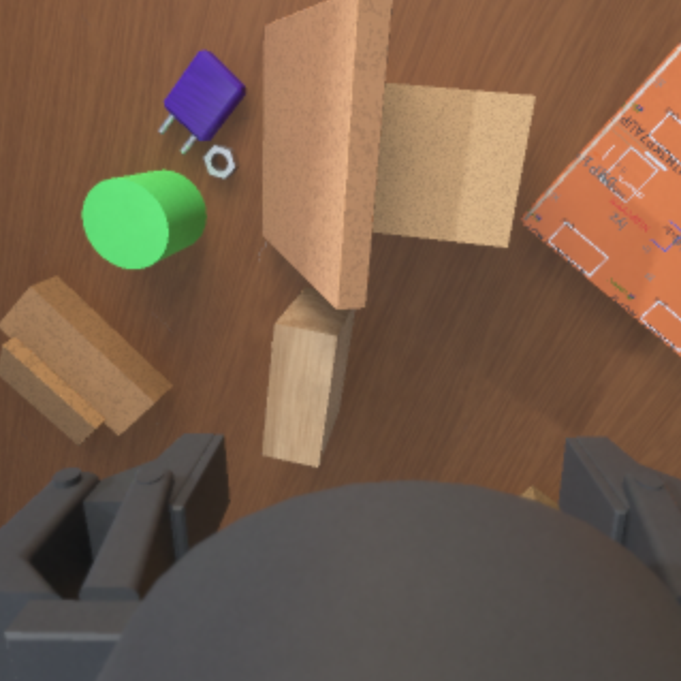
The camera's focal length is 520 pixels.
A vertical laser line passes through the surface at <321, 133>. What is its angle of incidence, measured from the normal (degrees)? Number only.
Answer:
58
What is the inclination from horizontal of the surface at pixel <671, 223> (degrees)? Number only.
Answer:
0
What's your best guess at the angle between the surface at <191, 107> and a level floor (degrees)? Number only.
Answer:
1
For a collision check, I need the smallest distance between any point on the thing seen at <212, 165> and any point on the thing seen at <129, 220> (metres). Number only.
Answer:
0.019
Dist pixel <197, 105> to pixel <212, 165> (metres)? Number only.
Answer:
0.038
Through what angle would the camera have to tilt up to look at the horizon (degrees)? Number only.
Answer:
64
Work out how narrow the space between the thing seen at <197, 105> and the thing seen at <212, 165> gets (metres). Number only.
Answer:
0.006
